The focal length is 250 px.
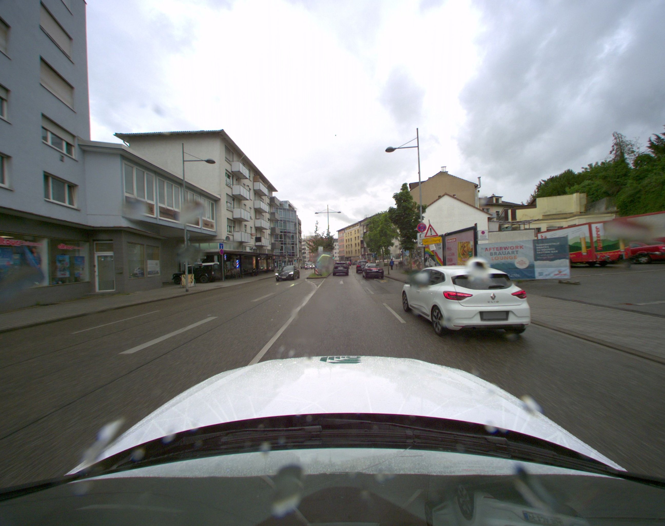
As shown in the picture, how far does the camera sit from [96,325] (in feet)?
23.9

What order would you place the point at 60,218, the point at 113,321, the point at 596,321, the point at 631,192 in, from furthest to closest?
the point at 631,192 > the point at 60,218 > the point at 113,321 > the point at 596,321

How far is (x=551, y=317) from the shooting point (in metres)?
6.15

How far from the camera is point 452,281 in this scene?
193 inches

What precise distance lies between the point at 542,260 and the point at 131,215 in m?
23.3

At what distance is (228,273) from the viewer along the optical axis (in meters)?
29.2

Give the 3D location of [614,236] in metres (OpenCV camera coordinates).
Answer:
(15.99, -1.41, 14.32)

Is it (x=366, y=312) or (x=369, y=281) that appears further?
(x=369, y=281)

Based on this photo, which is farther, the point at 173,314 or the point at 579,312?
the point at 173,314

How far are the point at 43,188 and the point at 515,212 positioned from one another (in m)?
59.1

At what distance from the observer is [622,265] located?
14.5 m

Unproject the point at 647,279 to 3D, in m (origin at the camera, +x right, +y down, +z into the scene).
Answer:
(12.20, 0.68, 9.77)

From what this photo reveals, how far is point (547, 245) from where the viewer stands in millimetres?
10981

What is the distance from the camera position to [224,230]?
91.5 feet

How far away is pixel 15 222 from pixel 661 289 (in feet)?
80.1

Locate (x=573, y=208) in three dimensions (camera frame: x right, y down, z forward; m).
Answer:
(41.30, -9.18, 43.54)

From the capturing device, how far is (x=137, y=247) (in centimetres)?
1731

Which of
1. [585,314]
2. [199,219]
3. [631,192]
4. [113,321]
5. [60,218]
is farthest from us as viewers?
[631,192]

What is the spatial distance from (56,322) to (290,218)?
60543mm

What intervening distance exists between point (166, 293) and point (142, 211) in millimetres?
6365

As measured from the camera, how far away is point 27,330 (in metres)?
7.21

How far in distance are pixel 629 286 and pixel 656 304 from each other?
2.72 meters

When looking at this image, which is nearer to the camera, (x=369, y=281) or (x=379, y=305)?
(x=379, y=305)
